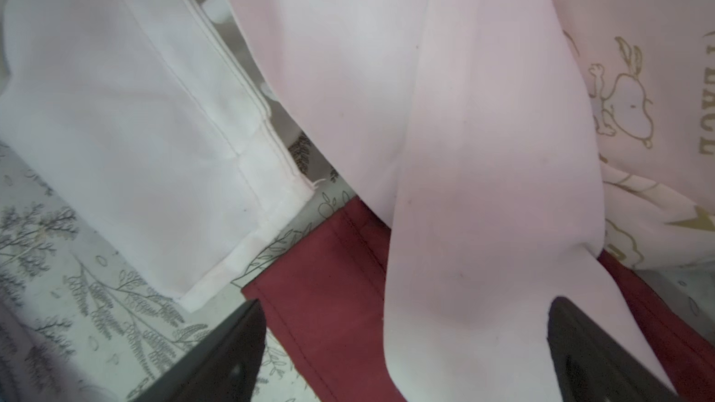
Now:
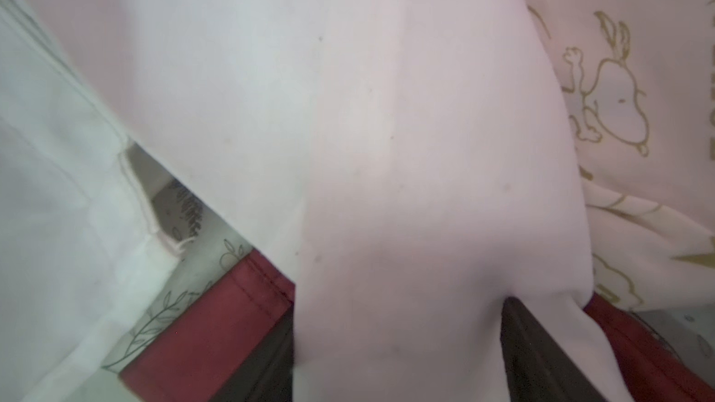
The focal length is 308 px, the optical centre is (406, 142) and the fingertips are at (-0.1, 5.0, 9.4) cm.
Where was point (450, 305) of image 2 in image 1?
[499, 243]
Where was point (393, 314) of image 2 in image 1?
[457, 246]
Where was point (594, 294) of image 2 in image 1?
[605, 251]
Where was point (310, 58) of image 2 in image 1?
[413, 62]
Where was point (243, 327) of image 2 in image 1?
[334, 259]
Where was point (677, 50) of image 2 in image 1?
[678, 70]
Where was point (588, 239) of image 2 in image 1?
[603, 206]
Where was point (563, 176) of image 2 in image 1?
[585, 157]
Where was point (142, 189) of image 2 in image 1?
[283, 145]
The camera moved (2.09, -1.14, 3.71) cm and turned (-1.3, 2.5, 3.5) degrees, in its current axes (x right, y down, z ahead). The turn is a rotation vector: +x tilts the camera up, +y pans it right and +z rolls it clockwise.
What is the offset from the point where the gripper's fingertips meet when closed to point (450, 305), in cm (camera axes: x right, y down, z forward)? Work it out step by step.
In image 1: (499, 243)
Lens distortion: small
Corrected for the turn = (499, 243) rotated by (1.3, -2.5, -3.5) degrees = (490, 229)
Shift in y = 229 − 305 = -76 px
Pixels from centre = 229 − 142 = 87 px
Depth = (focal length × move down − pixels from centre × move ahead) ÷ shift = (308 × (-1.14) − 87 × 3.71) ÷ (-76) = (-351.12 − 322.77) ÷ (-76) = -673.89 ÷ (-76) = 8.9 cm
Right of the camera ≈ 1.3 cm
Down from the camera ≈ 4.4 cm
From the fingertips = (right, down, depth) − fingertips = (1.3, 4.4, 8.9) − (-0.1, 5.0, 9.4) = (1.4, -0.6, -0.5) cm
Between the fingers? yes
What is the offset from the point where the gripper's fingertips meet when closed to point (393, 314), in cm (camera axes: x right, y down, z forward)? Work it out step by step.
In image 1: (457, 246)
Lens distortion: small
Corrected for the turn = (457, 246) rotated by (1.3, -2.5, -3.5) degrees = (449, 235)
Shift in y = 235 − 314 = -79 px
Pixels from centre = 235 − 142 = 93 px
Depth = (focal length × move down − pixels from centre × move ahead) ÷ shift = (308 × (-1.14) − 93 × 3.71) ÷ (-79) = (-351.12 − 345.03) ÷ (-79) = -696.15 ÷ (-79) = 8.8 cm
Right of the camera ≈ -0.4 cm
Down from the camera ≈ 4.6 cm
From the fingertips = (right, down, depth) − fingertips = (-0.4, 4.6, 8.8) − (-0.1, 5.0, 9.4) = (-0.3, -0.4, -0.6) cm
Between the fingers? yes
